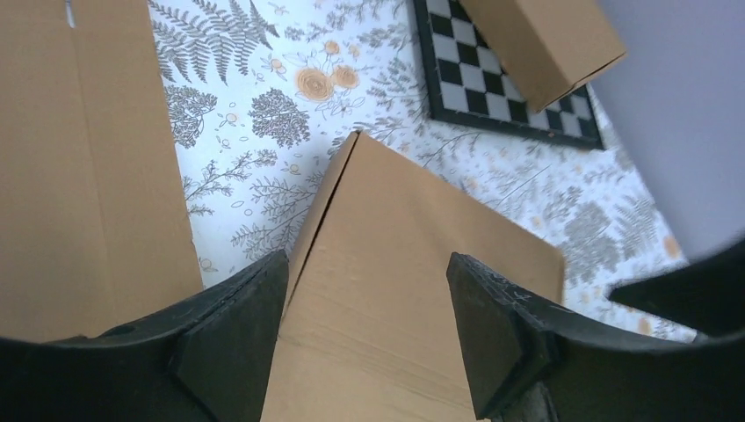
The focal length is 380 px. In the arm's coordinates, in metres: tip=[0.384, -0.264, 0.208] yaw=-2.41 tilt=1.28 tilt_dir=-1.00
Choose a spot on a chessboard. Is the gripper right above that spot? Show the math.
Chessboard: pixel (477, 100)
Where the gripper would land: (266, 312)
Offset right in the image ≈ 0.226 m
Offset up in the image ≈ 0.266 m
Image right, in the arm's axes = (cos(yaw), sin(yaw)) = (cos(-2.41), sin(-2.41)) = (-0.744, -0.668)
Image up, in the arm's axes = (-sin(yaw), cos(yaw)) = (0.668, -0.744)
Move = offset right × image right + offset up × image up = 0.226 × (-0.744, -0.668) + 0.266 × (0.668, -0.744) = (0.010, -0.349) m
New position = tip + move = (0.384, -0.264) + (0.010, -0.349) = (0.394, -0.613) m
Length of the move = √(0.010² + (-0.349)²) = 0.349 m
Lined up (within 0.02 m)? 0.349 ≥ 0.02, so no
